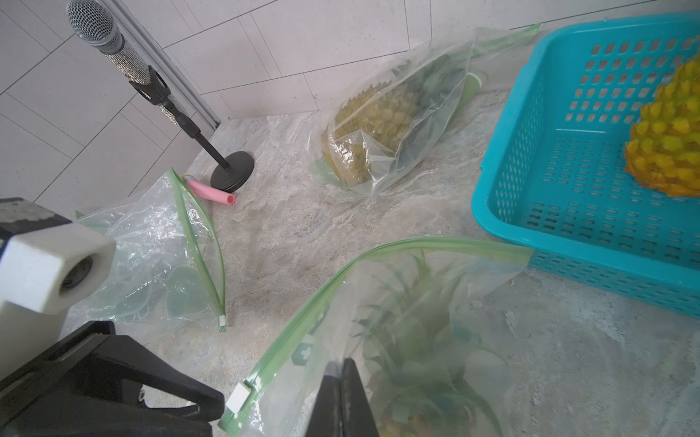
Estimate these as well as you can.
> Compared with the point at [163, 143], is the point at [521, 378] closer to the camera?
yes
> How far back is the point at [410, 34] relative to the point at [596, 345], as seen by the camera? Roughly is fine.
17 cm
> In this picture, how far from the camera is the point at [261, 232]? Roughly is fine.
46 cm
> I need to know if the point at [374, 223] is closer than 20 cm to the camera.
no
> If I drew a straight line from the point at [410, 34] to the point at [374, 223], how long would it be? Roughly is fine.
29 cm
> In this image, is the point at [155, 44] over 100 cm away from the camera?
no
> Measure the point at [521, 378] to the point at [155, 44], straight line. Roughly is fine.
97 cm
